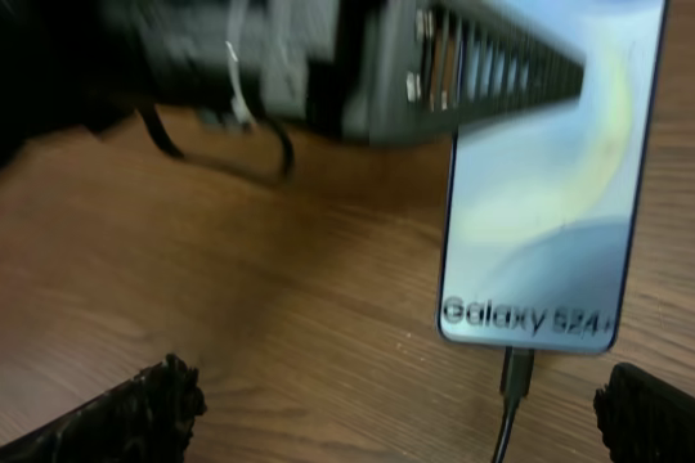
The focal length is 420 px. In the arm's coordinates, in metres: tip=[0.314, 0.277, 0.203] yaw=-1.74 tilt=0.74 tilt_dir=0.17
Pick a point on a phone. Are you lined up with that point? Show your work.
Phone: at (546, 165)
Where the gripper would land if it went straight down: (497, 355)
Gap right in the picture ≈ 0.036 m
Gap up in the picture ≈ 0.072 m
Picture right, in the arm's axes = (cos(yaw), sin(yaw)) = (cos(-1.74), sin(-1.74)) = (-0.168, -0.986)
Picture up, in the arm's axes = (-sin(yaw), cos(yaw)) = (0.986, -0.168)
Move = gap right · picture right + gap up · picture up = 0.036 · (-0.168, -0.986) + 0.072 · (0.986, -0.168) = (0.065, -0.048) m
Goal = tip + move = (0.314, 0.277) + (0.065, -0.048) = (0.379, 0.229) m
Distance to move = √(0.065² + (-0.048)²) = 0.081 m
Lined up (within 0.02 m)? 0.081 ≥ 0.02, so no
